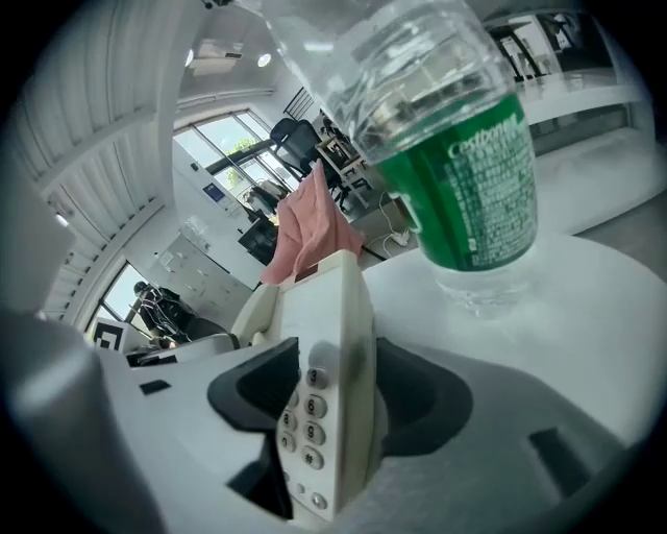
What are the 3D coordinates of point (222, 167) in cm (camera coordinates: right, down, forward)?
(-298.0, -244.5, 327.6)

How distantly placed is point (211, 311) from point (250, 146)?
5.029 metres

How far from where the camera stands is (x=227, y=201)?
303.2 cm

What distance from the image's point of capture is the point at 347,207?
1.750 m

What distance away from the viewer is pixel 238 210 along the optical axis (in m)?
3.164

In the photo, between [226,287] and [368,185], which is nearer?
[368,185]

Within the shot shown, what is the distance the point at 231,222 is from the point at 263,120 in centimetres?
495.8

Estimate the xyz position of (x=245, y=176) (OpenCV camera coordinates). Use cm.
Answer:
(-251.1, -232.4, 375.3)

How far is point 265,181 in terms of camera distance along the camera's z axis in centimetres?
363.7

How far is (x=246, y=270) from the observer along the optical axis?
2.663 metres

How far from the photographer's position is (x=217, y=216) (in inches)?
109.48

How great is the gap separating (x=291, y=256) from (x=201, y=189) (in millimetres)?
3321

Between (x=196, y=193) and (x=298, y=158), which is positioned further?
(x=196, y=193)

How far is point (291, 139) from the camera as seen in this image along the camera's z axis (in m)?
1.299

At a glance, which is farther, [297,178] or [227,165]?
[297,178]

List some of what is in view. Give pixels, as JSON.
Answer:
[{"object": "clear green-labelled plastic bottle", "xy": [459, 176]}]

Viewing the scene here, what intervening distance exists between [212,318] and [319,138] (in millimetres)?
2826

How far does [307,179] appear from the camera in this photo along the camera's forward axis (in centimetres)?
100.6
